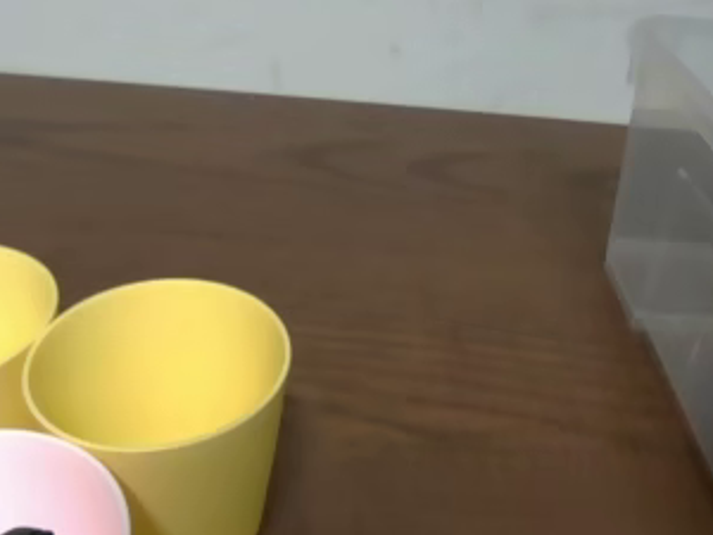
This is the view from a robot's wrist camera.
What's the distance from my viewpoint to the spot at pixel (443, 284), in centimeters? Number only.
42.0
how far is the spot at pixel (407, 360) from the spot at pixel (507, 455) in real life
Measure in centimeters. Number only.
7.1
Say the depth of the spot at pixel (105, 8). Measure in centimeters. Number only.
58.1
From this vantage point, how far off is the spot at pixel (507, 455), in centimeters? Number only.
32.2
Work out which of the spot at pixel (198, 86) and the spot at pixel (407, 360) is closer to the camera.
spot at pixel (407, 360)
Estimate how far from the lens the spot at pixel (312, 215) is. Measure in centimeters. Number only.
46.9
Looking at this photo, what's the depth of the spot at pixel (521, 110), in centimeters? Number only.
61.0
